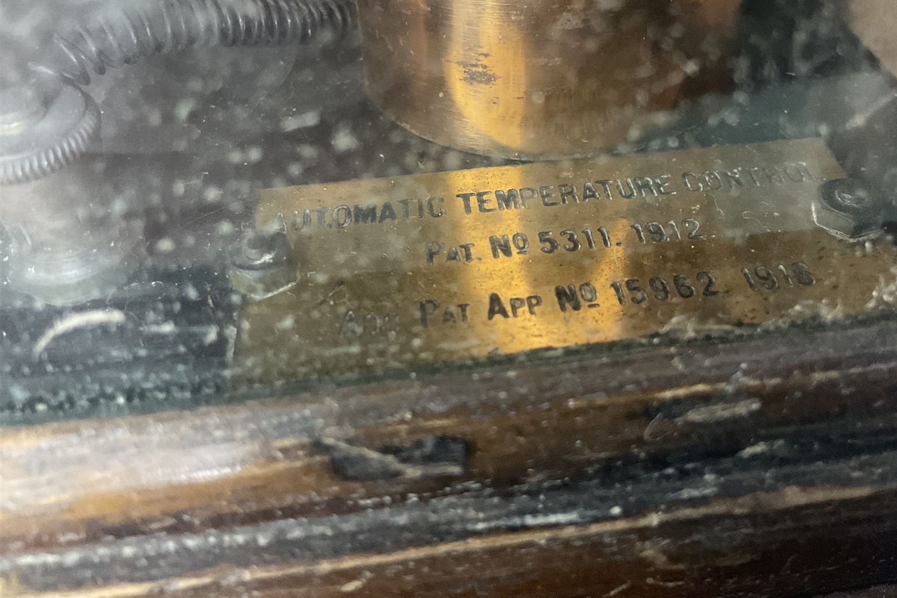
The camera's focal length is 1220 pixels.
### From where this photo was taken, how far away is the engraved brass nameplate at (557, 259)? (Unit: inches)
The engraved brass nameplate at (557, 259) sits about 5.4 inches away.

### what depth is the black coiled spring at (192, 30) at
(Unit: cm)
Roughly 16.1 centimetres from the viewpoint.

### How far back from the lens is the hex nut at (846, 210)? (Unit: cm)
Its depth is about 14.4 centimetres.

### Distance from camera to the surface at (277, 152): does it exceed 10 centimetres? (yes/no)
Yes.

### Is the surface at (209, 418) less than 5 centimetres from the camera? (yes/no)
No.

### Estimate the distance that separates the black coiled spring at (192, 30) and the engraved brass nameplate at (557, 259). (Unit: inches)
roughly 2.4 inches

